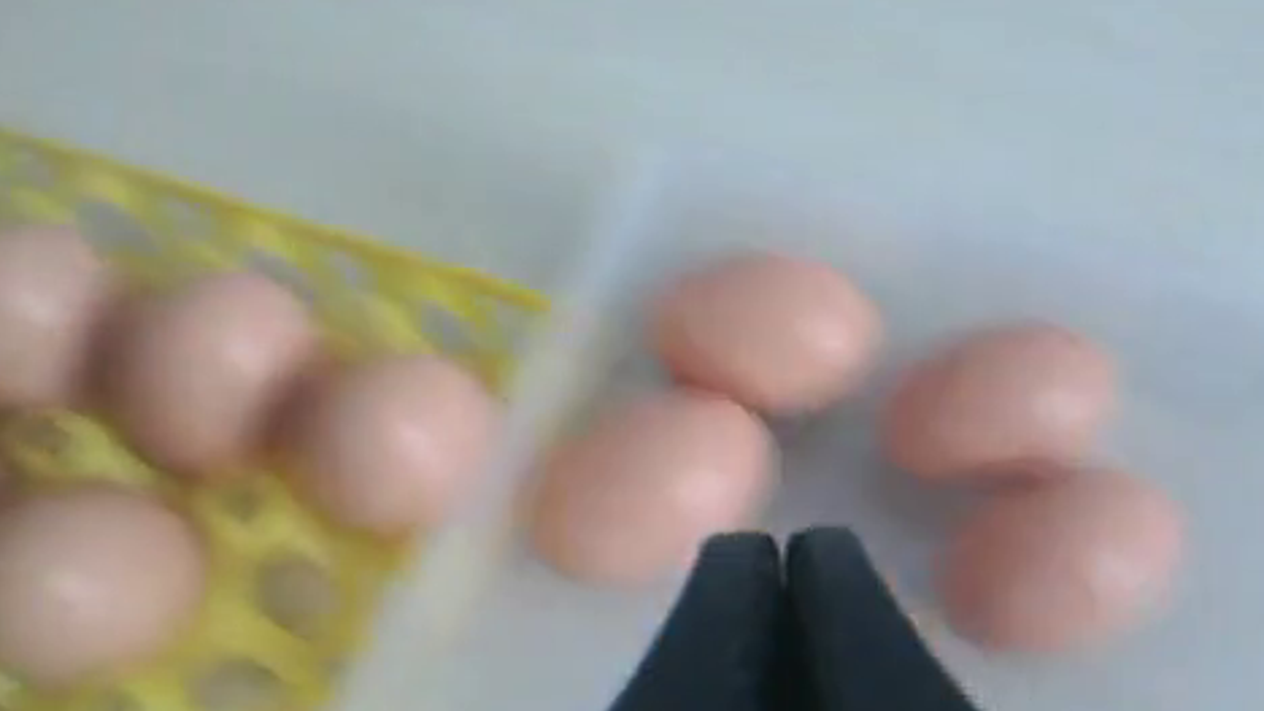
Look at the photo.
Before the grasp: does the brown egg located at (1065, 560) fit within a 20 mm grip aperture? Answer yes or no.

No.

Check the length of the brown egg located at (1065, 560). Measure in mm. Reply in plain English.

About 57 mm, I think.

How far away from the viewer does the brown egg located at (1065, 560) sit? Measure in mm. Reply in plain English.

296 mm, roughly.

